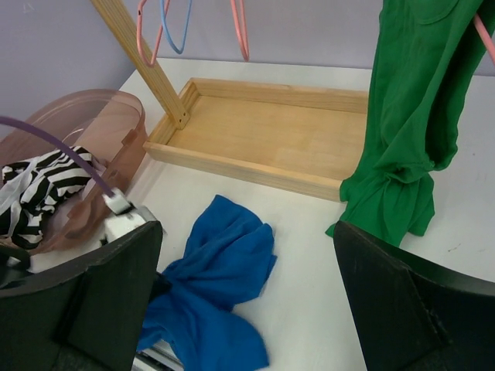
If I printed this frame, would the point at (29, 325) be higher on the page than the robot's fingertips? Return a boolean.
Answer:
False
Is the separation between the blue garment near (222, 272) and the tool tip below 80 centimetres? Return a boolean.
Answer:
True
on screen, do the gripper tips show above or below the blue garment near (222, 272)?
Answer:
Above
